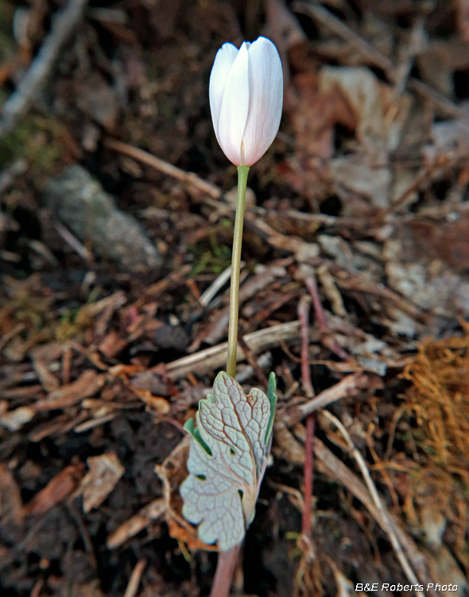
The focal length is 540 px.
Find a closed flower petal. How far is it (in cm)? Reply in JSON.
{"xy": [261, 99], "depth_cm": 12.7}
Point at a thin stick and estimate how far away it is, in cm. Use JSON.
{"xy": [310, 419], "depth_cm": 15.7}
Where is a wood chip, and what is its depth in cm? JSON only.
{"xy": [72, 392], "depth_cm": 17.4}
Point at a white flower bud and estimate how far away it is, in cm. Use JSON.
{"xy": [246, 99], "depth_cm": 12.6}
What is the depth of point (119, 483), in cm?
15.9
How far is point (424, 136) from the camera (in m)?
0.239
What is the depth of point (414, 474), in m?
0.159
